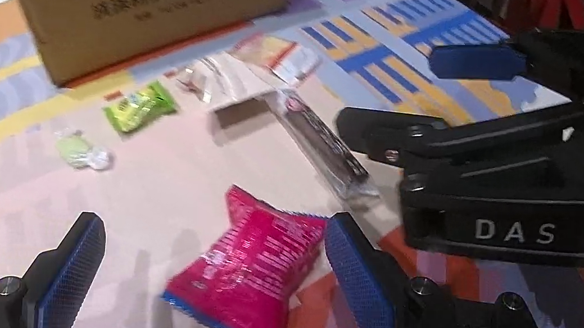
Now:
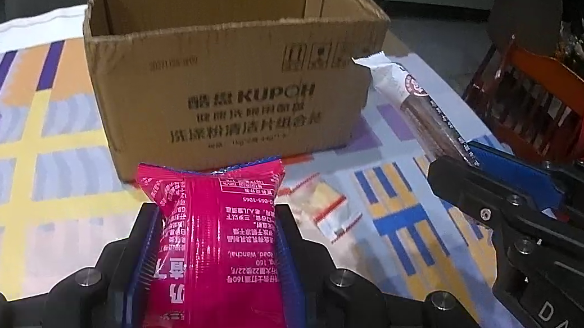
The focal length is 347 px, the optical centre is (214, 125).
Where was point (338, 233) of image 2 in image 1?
[300, 77]
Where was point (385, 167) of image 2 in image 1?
[333, 20]
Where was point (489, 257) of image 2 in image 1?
[476, 82]
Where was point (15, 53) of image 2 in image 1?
out of view
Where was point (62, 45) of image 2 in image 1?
out of view
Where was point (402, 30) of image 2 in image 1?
out of view
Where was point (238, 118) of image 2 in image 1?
out of view
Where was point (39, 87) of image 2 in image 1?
out of view
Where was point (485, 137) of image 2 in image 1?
out of view
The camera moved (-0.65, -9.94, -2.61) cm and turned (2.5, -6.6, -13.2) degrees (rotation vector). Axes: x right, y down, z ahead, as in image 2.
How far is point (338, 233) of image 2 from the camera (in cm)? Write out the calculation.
Match in image 1: (300, 77)
Lens distortion: too large to triangulate
Estimated depth ≈ 27.4 cm
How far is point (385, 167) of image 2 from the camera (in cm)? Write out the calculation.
Match in image 1: (333, 20)
Lens distortion: too large to triangulate
Estimated depth ≈ 32.6 cm
